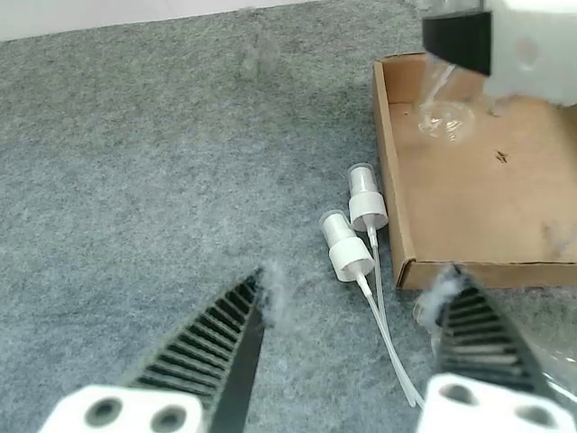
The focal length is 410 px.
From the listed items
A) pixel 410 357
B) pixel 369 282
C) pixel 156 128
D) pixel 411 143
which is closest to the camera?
pixel 410 357

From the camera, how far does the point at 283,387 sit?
218mm

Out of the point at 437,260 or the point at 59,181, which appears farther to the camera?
the point at 59,181

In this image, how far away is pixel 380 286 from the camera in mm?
238

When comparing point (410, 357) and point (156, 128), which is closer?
point (410, 357)

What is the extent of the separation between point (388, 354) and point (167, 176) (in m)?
0.19

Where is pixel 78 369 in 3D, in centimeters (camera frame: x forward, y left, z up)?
(23.2, 11.9, -8.7)

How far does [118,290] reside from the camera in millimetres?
255

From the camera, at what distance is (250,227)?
10.55 inches

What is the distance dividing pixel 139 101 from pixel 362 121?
0.18 meters

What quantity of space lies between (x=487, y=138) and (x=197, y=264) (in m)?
0.21

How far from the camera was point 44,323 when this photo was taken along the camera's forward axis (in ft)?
0.81

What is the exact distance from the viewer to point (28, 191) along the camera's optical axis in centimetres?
30.1

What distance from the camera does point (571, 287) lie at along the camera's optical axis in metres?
0.23

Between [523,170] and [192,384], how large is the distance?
0.26 metres

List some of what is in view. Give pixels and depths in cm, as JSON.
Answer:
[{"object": "cardboard box", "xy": [389, 172], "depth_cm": 23.6}]

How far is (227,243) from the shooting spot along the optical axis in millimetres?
264

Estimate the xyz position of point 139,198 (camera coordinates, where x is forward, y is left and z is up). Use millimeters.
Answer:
(288, 105, 12)
